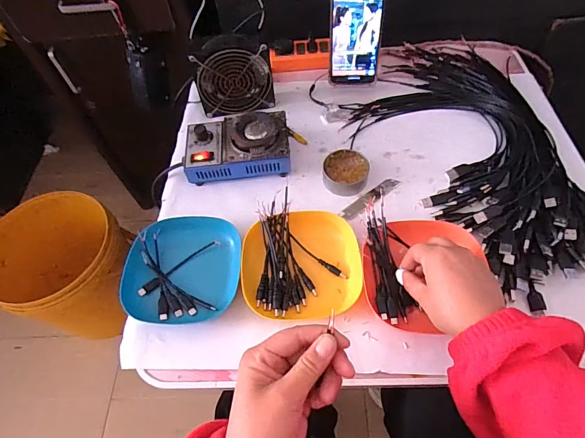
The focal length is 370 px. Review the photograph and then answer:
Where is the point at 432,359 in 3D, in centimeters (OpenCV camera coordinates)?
(14.9, 15.0, 39.9)

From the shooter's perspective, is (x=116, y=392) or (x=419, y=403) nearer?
(x=419, y=403)

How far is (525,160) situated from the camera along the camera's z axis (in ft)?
1.631

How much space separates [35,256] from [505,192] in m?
1.004

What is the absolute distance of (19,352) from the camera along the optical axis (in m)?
1.019

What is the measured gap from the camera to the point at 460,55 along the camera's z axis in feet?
2.185

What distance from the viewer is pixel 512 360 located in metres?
0.281

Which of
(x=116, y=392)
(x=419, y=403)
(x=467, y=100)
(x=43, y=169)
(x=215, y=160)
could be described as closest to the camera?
(x=419, y=403)

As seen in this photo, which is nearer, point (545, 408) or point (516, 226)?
point (545, 408)

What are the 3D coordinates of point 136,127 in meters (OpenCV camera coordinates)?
(-0.384, -0.224, 0.919)

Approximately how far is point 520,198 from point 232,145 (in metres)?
0.385

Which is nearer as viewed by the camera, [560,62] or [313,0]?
[313,0]

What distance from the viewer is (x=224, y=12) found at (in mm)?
648

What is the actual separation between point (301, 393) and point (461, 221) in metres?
0.308

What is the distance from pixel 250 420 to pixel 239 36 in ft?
1.647

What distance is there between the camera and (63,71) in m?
0.768

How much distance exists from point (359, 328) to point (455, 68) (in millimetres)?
474

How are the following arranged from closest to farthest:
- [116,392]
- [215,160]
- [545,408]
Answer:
1. [545,408]
2. [215,160]
3. [116,392]

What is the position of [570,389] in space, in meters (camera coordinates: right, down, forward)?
(0.207, 0.127, 0.279)

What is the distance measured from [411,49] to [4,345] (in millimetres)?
1231

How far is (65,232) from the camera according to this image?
945 mm

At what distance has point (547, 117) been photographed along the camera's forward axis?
56.3cm

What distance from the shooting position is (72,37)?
713mm
